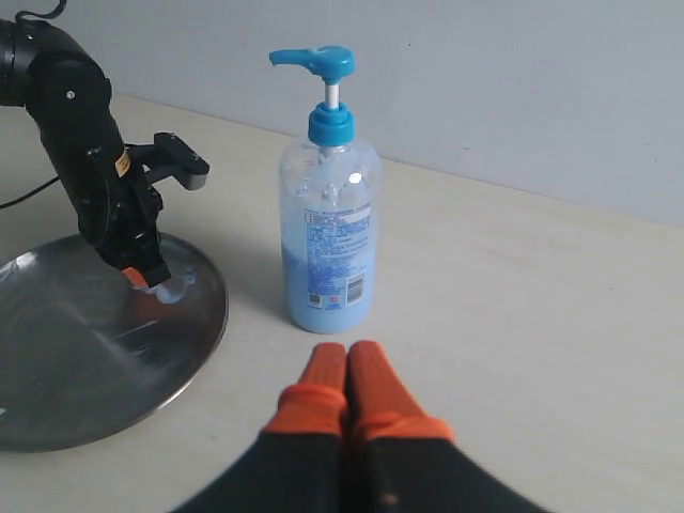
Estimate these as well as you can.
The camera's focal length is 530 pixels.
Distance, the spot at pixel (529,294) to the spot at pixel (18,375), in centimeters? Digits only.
49.3
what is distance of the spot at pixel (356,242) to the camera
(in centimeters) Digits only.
43.6
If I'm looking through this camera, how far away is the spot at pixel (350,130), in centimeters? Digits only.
40.0
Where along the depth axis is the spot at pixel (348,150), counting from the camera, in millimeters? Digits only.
408
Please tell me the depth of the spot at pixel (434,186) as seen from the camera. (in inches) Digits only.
27.6
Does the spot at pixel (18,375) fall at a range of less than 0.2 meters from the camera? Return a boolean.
false
